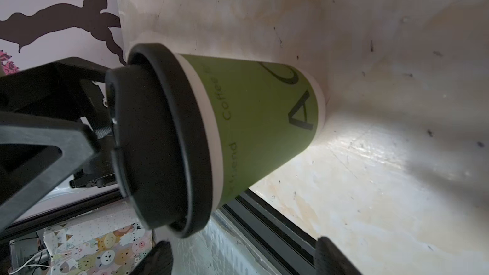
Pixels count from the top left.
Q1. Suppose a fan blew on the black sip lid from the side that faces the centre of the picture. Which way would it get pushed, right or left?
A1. left

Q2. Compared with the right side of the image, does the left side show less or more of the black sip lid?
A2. more

